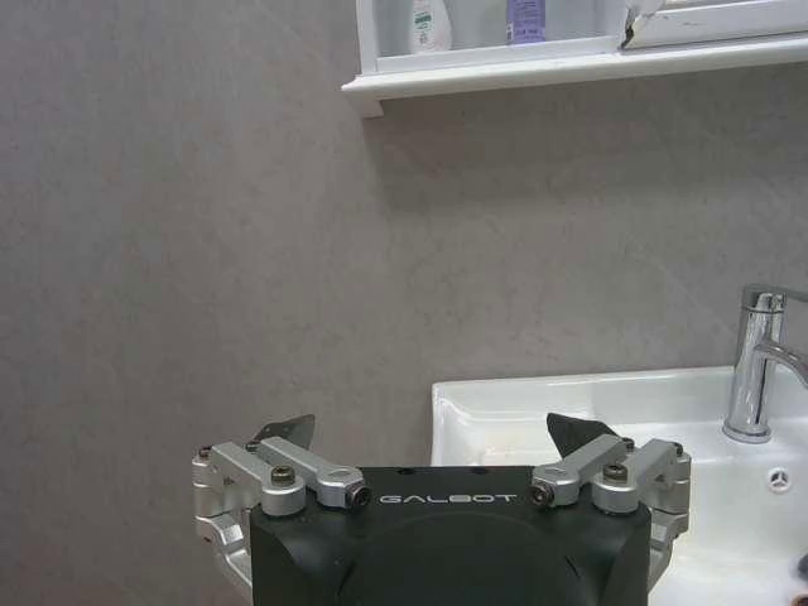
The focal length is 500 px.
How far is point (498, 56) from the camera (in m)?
0.523
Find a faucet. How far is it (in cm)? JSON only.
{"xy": [761, 350], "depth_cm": 57.8}
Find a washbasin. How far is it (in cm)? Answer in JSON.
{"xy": [739, 554], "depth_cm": 56.5}
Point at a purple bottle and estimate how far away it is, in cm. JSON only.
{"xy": [523, 22], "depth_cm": 53.7}
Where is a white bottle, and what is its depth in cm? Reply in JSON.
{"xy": [431, 25], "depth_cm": 53.8}
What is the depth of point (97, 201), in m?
0.686
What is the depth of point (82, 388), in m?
0.742
